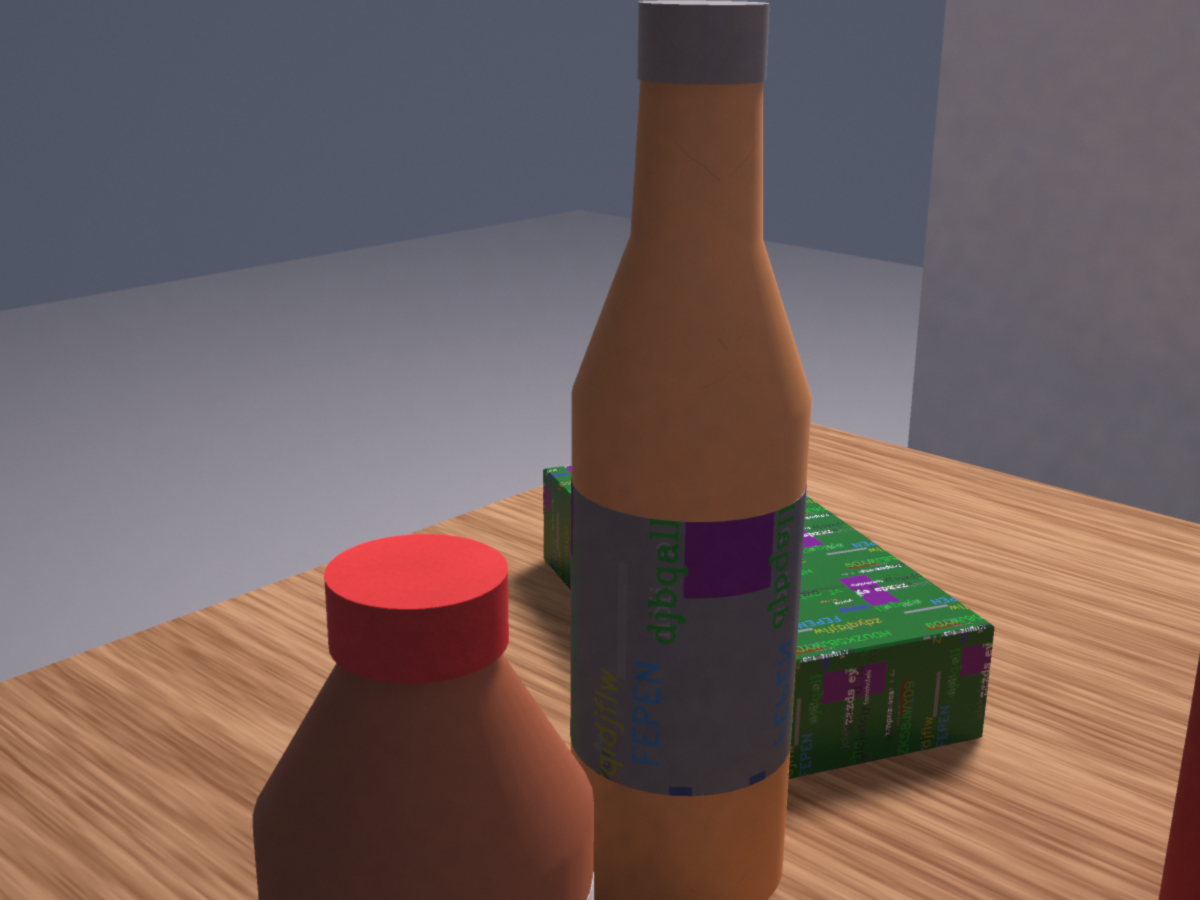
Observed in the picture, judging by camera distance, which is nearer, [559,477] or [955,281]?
[559,477]

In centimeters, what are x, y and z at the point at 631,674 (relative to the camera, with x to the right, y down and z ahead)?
(0.8, 5.6, 35.0)

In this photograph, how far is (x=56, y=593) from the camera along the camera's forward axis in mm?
2606

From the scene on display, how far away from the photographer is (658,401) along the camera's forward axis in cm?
32.7

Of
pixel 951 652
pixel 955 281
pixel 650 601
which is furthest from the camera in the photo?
pixel 955 281

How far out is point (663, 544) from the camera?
13.21 inches

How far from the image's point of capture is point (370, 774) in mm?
223

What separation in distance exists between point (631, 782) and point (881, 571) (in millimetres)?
160

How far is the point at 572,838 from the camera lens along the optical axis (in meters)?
0.234

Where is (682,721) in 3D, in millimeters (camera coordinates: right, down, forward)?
(21, 67, 350)

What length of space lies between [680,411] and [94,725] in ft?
0.827

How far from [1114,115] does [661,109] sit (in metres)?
0.587

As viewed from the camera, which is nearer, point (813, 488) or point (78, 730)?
point (78, 730)

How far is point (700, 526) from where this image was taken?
1.092 feet

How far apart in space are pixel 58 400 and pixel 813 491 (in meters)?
3.417

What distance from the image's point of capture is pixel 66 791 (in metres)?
0.428

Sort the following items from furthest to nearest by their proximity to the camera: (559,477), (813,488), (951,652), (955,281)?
(955,281), (813,488), (559,477), (951,652)

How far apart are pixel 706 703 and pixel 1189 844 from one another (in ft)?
0.393

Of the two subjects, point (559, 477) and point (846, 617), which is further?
point (559, 477)

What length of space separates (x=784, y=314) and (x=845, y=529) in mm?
196

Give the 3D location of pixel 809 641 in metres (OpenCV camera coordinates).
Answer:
(0.065, 0.059, 0.436)

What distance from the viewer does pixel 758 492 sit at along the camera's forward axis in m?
0.335

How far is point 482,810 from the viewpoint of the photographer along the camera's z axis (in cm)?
22.4
